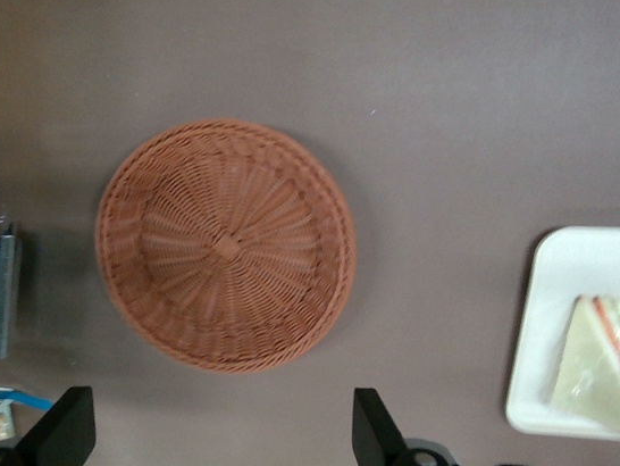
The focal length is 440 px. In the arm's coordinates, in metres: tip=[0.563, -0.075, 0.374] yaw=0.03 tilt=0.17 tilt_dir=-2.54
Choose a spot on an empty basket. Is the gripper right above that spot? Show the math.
Empty basket: at (225, 241)
Where the gripper would land: (290, 220)
Error right in the image ≈ -0.077 m
Error up in the image ≈ -0.027 m
Image right, in the arm's axes = (cos(yaw), sin(yaw)) = (cos(0.03), sin(0.03)) = (1.000, 0.030)
Image up, in the arm's axes = (-sin(yaw), cos(yaw)) = (-0.030, 1.000)
Move = error right × image right + error up × image up = -0.077 × (1.000, 0.030) + (-0.027) × (-0.030, 1.000) = (-0.076, -0.029) m
Goal = tip + move = (0.563, -0.075) + (-0.076, -0.029) = (0.487, -0.104) m
Length of the move = √((-0.076)² + (-0.029)²) = 0.081 m
Lined up (within 0.02 m)? 0.081 ≥ 0.02, so no
